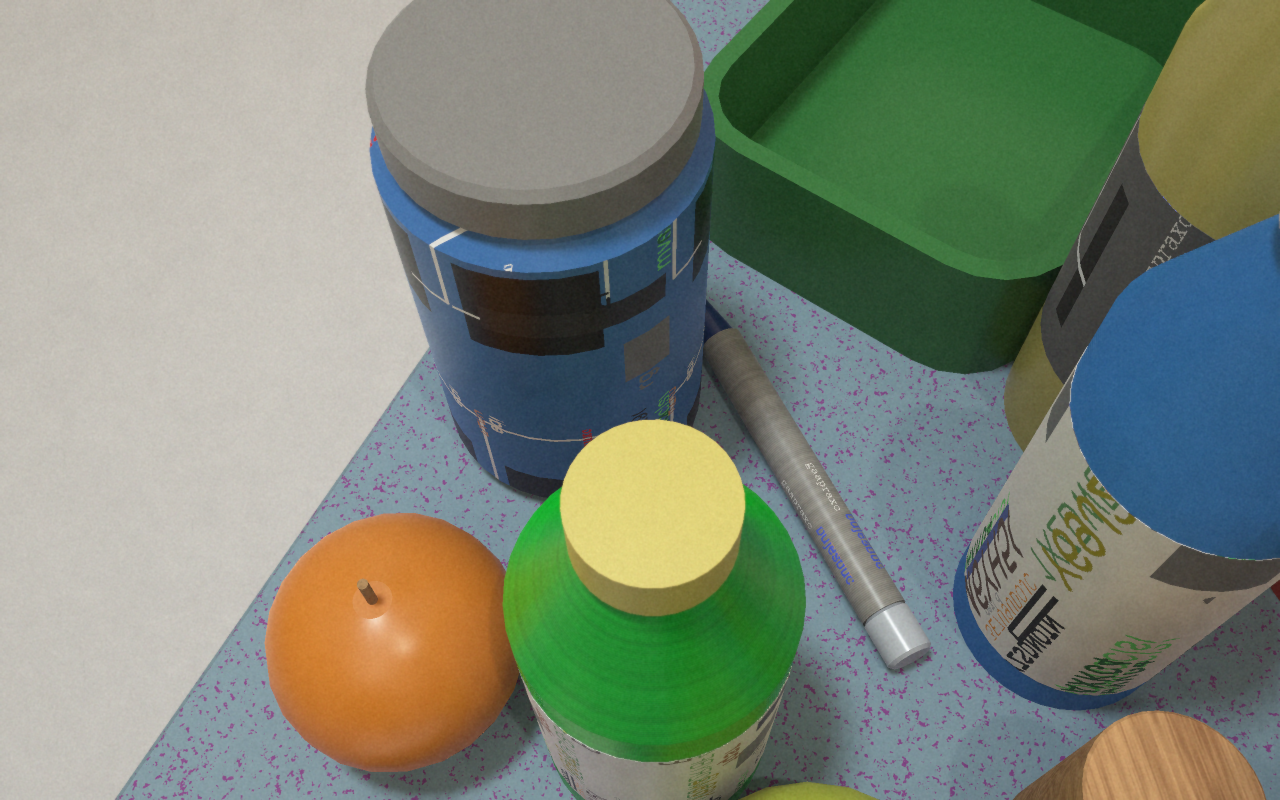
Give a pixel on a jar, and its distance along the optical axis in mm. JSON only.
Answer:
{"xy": [549, 215], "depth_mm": 226}

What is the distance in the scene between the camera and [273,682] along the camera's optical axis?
0.273m

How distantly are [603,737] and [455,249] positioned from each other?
10.1cm

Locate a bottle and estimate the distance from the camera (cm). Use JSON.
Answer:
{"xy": [654, 618], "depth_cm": 19.5}

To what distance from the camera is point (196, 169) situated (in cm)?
126.6

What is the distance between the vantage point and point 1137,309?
0.692ft

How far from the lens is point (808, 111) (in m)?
0.409

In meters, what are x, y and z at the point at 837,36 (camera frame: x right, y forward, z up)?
(0.072, 0.422, 0.132)

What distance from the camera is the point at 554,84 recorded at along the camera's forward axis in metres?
0.235

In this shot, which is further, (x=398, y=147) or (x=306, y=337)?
(x=306, y=337)

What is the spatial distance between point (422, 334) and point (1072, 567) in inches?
37.98

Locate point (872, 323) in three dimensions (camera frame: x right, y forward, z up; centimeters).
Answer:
(7.2, 36.0, 2.4)

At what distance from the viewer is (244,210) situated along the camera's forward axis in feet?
4.057

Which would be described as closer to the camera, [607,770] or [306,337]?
[607,770]

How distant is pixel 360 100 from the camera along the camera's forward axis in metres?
1.312

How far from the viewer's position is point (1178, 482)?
0.203 metres

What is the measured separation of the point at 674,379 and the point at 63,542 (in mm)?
928

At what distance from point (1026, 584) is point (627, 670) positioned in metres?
0.113

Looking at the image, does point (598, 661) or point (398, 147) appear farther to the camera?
point (398, 147)
